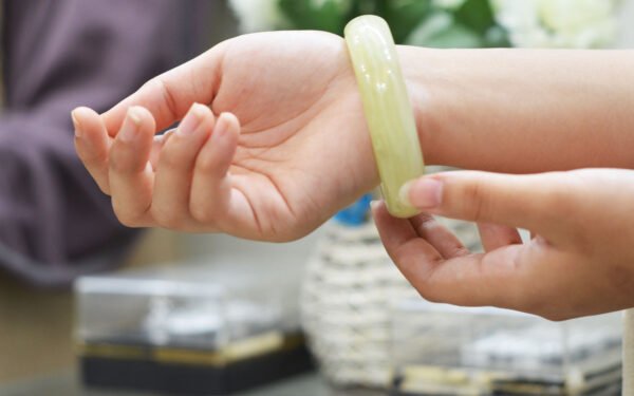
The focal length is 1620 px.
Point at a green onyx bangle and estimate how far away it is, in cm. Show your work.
Location: (386, 108)
Opposite edges: (367, 15), (409, 215)
Size in pixels = sqrt((409 - 367)**2 + (215 - 15)**2) = 204 px
True size ~ 8.1 cm
Distance from the camera = focal length * true size / size in pixels = 1620 * 8.1 / 204 = 64.3 cm
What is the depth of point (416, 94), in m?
0.68
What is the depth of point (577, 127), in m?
0.68
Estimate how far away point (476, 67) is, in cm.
69.3
